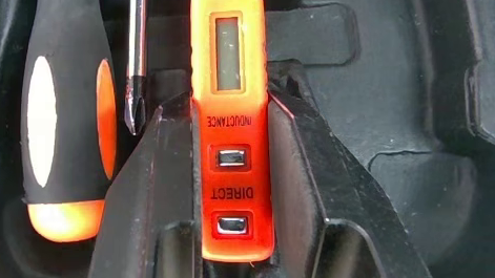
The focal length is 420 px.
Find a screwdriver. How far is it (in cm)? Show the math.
Location: (68, 122)
Edges: (31, 36), (106, 36)
Size in pixels = 106 - 31 = 75 px
Physical size ≈ 1.9 cm
Distance from the camera = focal length × physical size / size in pixels = 420 × 1.9 / 75 = 10.6 cm
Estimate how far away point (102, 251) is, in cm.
5.8
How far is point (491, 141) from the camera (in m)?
0.097
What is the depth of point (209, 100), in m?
0.091
